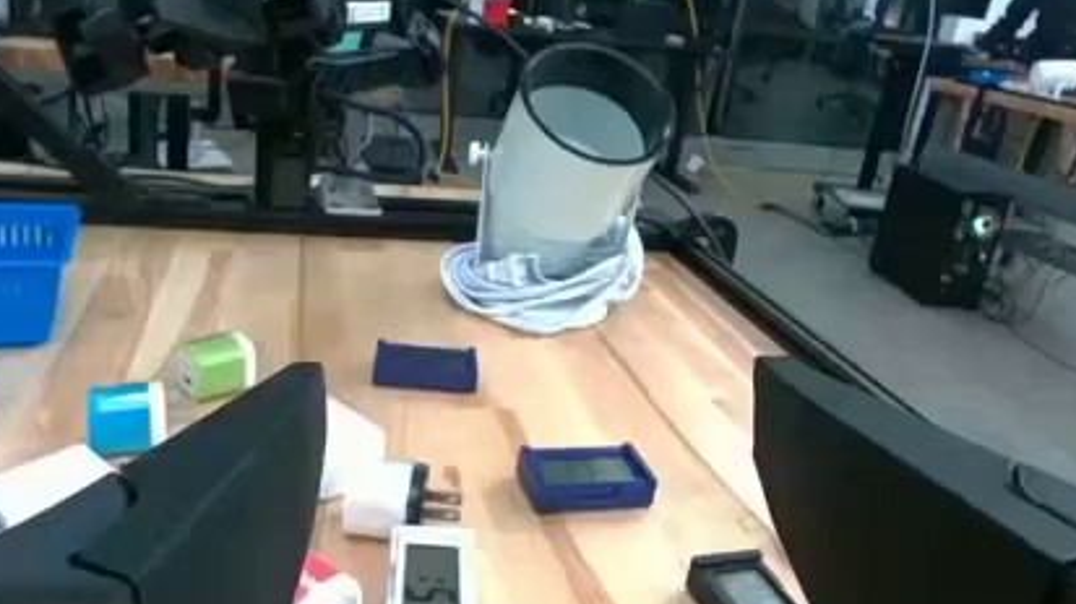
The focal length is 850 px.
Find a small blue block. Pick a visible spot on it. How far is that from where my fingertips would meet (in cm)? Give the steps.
Where the fingertips would meet: at (559, 409), depth ≈ 10.9 cm
Small blue block: at (415, 368), depth ≈ 50.5 cm
Forward = object depth − fingertip depth = 50.5 − 10.9 = 39.6 cm
Right of the fingertips ≈ -4.7 cm
Down from the fingertips ≈ 4.3 cm
Total distance = √(forward² + right² + down²) = √(39.6² + (-4.7)² + 4.3²) = 40.1 cm
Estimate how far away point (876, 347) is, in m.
2.845
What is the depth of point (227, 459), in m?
0.077
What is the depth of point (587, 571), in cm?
37.1
